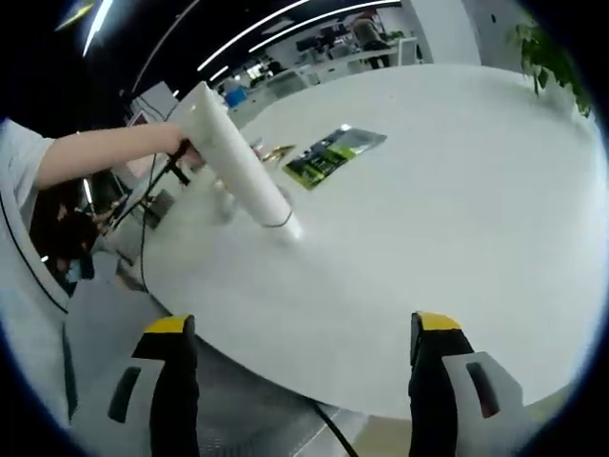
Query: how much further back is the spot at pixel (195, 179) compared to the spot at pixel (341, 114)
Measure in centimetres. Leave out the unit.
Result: 23.4
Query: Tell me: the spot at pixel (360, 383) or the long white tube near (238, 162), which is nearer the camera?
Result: spot at pixel (360, 383)
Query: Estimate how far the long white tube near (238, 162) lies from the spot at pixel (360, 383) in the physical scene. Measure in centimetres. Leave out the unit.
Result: 19.9
